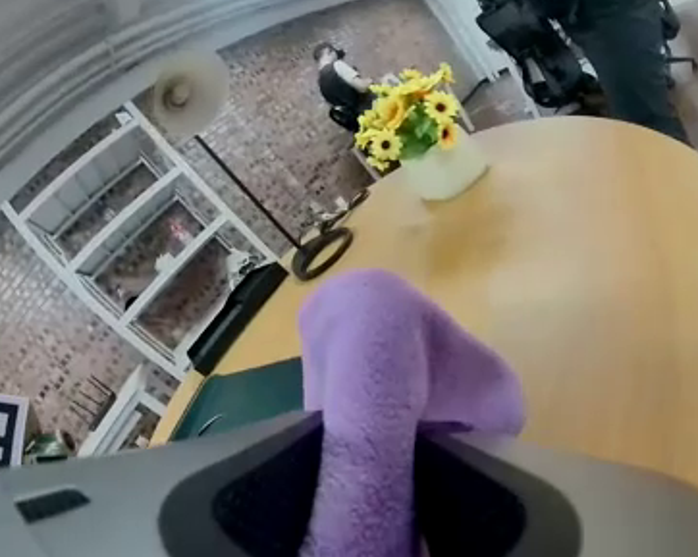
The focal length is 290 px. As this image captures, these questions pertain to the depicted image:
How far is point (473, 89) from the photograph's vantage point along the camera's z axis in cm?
441.6

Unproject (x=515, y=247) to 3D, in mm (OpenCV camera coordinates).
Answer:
(149, -27, 236)

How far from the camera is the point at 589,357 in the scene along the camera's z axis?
5.17 inches

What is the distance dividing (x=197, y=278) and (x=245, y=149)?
4.152ft

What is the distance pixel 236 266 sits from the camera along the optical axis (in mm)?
1955

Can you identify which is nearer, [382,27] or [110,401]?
[110,401]

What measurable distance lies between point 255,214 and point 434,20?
16.385ft

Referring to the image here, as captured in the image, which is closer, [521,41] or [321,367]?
[321,367]

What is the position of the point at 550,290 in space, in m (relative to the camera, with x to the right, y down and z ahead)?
(0.144, 0.009, 0.181)

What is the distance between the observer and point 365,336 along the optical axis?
0.315 feet

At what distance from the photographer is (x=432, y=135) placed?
0.323m

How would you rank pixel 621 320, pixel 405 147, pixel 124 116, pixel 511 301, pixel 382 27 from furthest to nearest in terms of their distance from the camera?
pixel 382 27, pixel 124 116, pixel 405 147, pixel 511 301, pixel 621 320

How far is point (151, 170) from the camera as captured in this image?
207.2cm

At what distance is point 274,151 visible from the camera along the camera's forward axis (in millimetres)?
2679

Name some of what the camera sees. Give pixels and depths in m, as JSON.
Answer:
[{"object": "cloth", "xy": [369, 365], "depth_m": 0.092}]

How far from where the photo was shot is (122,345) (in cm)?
195.5

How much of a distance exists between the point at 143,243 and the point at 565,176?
2.603m

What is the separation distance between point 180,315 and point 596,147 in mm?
2603
